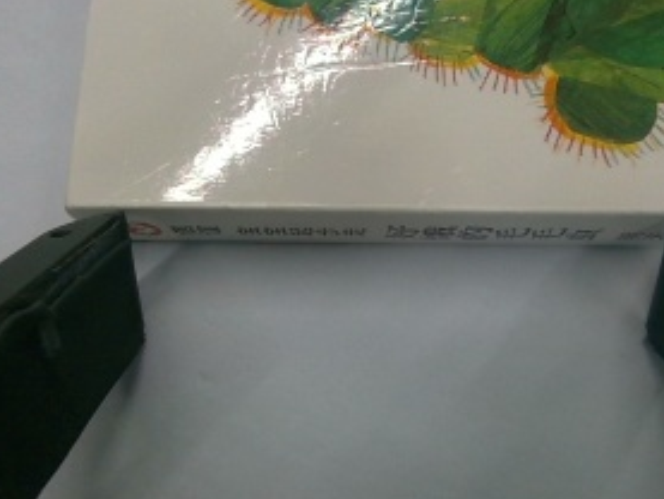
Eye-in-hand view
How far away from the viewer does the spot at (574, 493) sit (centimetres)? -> About 8 centimetres
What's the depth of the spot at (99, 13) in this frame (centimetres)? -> About 10 centimetres
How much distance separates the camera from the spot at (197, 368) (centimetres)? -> About 9 centimetres
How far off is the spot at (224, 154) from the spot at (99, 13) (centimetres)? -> About 4 centimetres
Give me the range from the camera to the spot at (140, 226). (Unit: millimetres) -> About 92 millimetres
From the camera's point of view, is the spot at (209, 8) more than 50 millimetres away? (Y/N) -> Y
